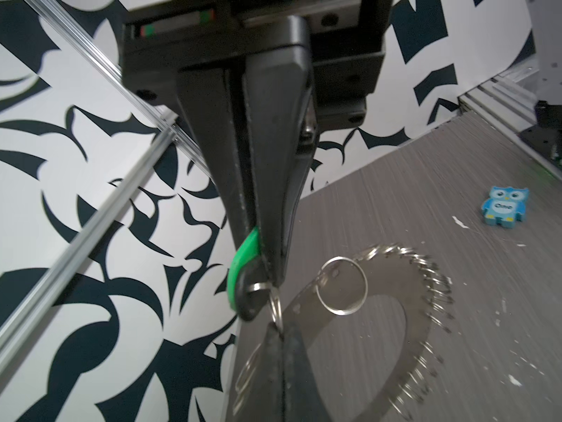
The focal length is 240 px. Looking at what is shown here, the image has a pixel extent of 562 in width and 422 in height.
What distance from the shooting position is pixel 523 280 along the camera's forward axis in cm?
35.1

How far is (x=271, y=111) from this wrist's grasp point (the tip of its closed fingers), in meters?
0.080

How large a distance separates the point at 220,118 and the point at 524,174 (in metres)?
0.582

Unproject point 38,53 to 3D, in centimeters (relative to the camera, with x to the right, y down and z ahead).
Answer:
(-52.2, -31.5, 49.2)

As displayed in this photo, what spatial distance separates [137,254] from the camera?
1.742ft

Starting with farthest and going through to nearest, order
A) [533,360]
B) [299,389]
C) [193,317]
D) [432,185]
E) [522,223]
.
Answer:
[193,317]
[432,185]
[522,223]
[533,360]
[299,389]

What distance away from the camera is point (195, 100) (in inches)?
3.14

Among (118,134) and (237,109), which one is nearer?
(237,109)

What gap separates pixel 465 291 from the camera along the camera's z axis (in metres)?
0.386

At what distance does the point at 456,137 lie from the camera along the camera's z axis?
0.563 metres

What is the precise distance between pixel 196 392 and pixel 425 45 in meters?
0.915

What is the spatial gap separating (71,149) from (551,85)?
2.700 feet

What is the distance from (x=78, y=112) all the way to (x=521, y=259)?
888 millimetres

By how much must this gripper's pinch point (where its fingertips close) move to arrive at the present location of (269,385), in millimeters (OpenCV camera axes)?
(-2, -4, -31)

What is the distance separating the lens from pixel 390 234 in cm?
52.5

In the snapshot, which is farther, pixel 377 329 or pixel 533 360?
pixel 377 329

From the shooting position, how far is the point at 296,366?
0.071 metres

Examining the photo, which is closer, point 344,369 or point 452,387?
point 452,387

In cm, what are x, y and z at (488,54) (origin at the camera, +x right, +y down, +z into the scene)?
(50.9, -35.9, 56.4)

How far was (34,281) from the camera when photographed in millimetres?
382

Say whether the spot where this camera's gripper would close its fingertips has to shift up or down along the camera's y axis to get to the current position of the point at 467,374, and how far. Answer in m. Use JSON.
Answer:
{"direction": "down", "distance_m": 0.163}

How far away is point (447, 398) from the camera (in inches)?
13.07

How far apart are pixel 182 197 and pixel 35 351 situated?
413 mm

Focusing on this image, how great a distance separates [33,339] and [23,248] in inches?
5.26

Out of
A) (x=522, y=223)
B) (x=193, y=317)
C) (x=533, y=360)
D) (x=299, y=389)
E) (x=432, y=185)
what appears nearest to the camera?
(x=299, y=389)

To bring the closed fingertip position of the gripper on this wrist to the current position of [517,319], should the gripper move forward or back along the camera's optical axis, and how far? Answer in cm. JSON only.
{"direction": "forward", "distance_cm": 23.6}

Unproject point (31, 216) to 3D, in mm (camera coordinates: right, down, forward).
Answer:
(-428, 9, 403)
